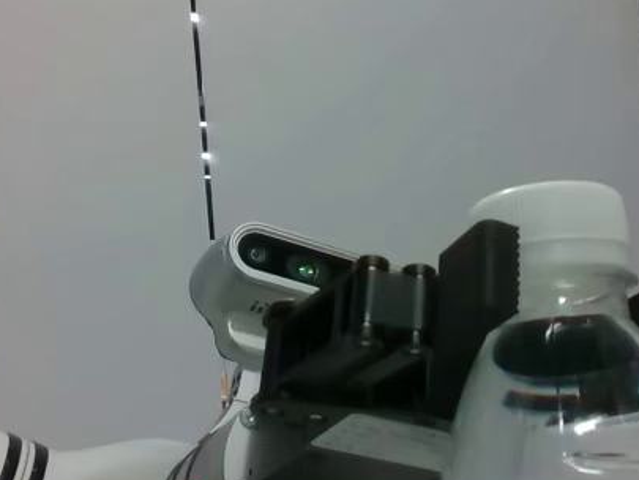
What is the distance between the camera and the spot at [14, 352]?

About 74 centimetres.

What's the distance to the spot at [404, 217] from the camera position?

About 80 centimetres.

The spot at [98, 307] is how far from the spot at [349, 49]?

About 29 centimetres.

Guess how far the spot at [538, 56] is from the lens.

About 84 centimetres.

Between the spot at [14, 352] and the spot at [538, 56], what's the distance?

About 50 centimetres.

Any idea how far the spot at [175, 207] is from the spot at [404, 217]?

About 19 centimetres.

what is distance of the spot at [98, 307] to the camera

About 76 centimetres.

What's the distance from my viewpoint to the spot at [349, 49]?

About 81 centimetres.

